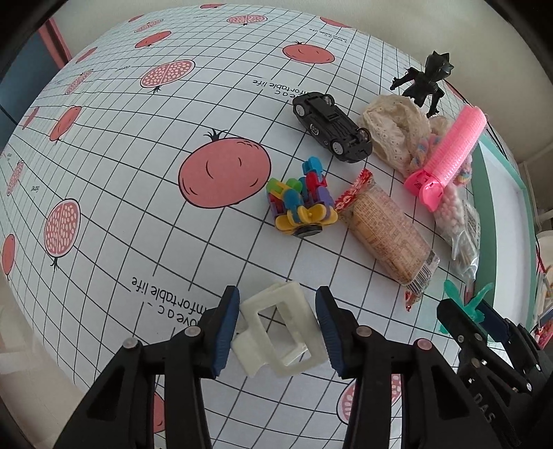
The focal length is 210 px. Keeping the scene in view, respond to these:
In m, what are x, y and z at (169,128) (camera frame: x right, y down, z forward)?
(-0.122, -0.122, 0.202)

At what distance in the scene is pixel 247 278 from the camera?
17.2 centimetres

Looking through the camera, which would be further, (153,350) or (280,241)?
(280,241)

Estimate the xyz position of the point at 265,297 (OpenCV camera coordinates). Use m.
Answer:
(-0.005, 0.035, 0.115)

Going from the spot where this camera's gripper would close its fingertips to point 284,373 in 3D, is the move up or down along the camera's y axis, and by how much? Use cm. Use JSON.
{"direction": "down", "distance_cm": 4.6}

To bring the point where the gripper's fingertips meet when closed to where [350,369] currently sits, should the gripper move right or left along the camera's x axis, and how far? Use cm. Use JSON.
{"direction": "right", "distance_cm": 2.7}

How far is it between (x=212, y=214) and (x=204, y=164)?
0.180 ft

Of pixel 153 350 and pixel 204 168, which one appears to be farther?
pixel 204 168

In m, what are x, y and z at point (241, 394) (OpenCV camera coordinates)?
(-0.029, 0.137, 0.142)

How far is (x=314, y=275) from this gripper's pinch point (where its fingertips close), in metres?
0.06

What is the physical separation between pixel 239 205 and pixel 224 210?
1.4cm

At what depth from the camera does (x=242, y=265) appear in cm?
17.5

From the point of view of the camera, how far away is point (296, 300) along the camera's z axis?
11.2cm

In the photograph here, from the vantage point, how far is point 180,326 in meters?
0.16

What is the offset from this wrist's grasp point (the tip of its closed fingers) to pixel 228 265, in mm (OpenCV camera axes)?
(-38, -8, 43)

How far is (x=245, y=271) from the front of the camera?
0.17 meters

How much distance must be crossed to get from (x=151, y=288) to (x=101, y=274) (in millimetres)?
67

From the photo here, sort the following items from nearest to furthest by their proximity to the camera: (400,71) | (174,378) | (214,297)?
(174,378)
(214,297)
(400,71)

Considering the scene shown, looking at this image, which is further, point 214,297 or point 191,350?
point 214,297

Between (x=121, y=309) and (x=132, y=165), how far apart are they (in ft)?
0.50

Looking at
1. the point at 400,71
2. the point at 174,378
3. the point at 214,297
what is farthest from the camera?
the point at 400,71

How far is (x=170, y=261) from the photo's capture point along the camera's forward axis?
0.17m

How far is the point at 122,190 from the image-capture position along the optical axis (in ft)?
0.60

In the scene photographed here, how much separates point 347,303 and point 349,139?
0.15 meters

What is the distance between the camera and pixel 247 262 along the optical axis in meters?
0.17

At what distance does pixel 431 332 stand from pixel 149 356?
0.26m

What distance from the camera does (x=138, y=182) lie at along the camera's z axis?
18.5 centimetres
